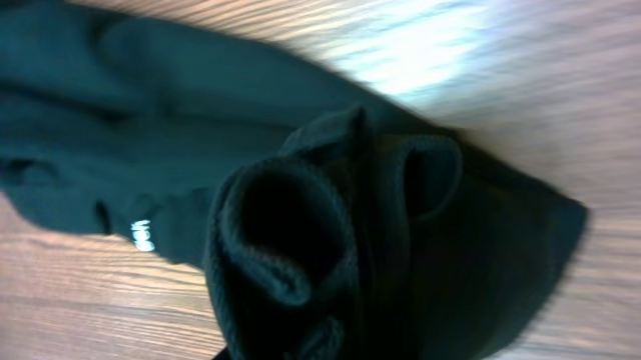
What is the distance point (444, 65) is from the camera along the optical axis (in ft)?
0.56

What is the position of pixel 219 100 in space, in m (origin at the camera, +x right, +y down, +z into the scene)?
(-0.064, -0.051, 0.213)

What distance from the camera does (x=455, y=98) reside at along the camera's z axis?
17.1 cm

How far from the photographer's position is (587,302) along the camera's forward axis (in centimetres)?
16.9

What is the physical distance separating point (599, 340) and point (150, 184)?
28.3 cm

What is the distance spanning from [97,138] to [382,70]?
194 mm

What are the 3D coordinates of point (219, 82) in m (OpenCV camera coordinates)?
(-0.063, -0.062, 0.210)

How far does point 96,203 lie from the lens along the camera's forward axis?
0.799 ft

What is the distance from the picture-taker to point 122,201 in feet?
0.78

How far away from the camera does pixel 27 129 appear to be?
0.734ft

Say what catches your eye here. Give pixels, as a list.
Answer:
- bunched black shirt (299,229)

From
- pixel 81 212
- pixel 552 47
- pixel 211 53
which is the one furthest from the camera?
pixel 81 212

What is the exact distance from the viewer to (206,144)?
0.21 m

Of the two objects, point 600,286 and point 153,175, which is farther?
point 153,175

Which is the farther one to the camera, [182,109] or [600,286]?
[182,109]

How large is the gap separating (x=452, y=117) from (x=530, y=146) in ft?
0.13

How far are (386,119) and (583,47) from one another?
95mm

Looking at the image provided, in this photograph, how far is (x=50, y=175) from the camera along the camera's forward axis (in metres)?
0.24
